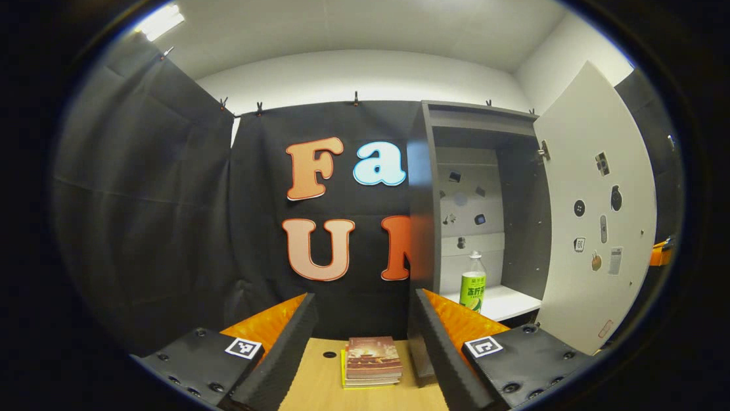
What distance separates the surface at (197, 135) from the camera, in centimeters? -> 63.3 cm.
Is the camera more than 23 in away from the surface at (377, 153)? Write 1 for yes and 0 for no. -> 1
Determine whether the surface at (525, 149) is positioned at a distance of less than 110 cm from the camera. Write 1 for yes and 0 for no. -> 1
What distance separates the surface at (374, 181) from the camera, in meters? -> 0.899 m.
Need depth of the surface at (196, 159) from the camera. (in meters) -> 0.642 m.
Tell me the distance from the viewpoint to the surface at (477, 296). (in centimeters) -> 41.4 cm.
